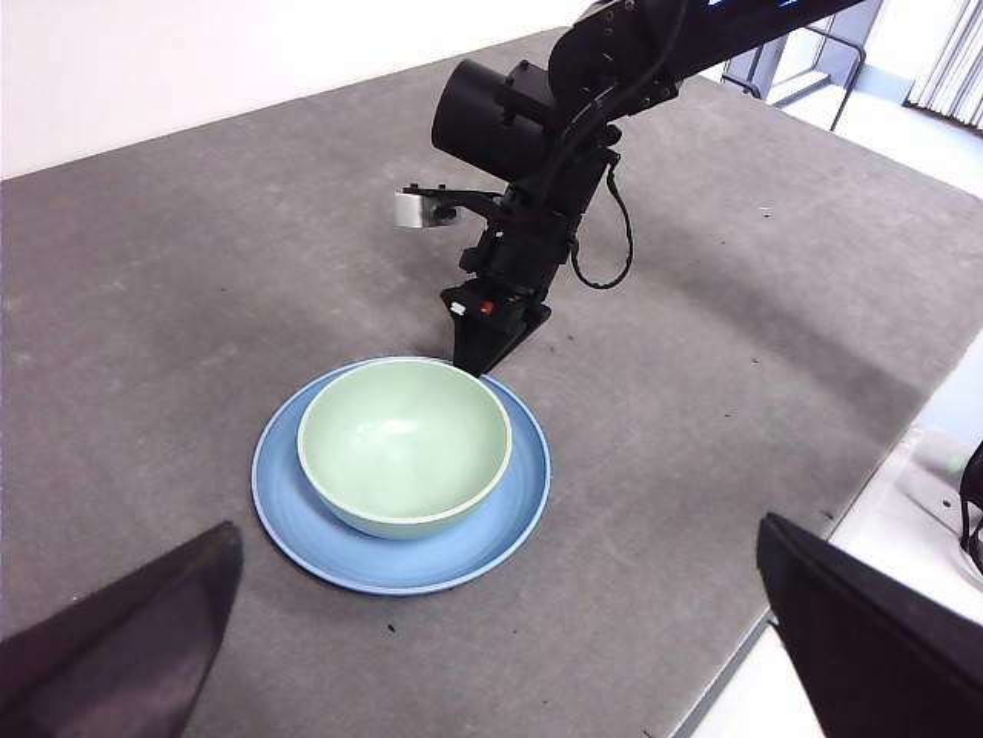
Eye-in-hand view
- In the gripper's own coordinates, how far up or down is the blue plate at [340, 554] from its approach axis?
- 0.20 m down
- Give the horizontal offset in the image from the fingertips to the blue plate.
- 0.11 m left
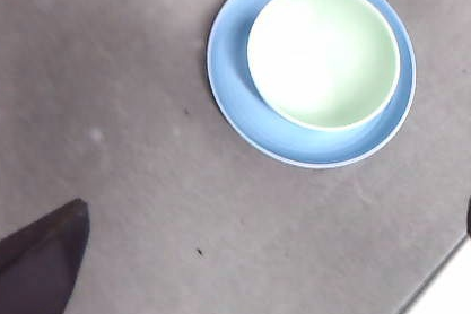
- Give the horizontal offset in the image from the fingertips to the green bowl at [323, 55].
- 0.04 m right
